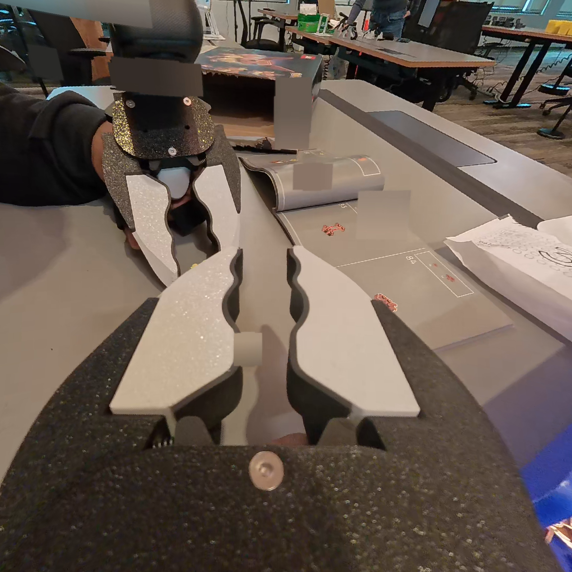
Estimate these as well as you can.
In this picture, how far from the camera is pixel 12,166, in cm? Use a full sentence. Pixel 12,166 sits 25.8 centimetres from the camera.
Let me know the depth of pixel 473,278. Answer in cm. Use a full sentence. Pixel 473,278 appears at a camera distance of 26.9 centimetres.
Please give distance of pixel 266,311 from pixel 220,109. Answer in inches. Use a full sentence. The distance from pixel 266,311 to pixel 220,109 is 19.4 inches.
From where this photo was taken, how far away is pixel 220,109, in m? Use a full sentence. Measured from the camera, pixel 220,109 is 0.536 metres away.
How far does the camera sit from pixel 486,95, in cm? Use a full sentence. The camera sees pixel 486,95 at a depth of 423.4 centimetres.
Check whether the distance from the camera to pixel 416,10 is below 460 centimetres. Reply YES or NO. YES
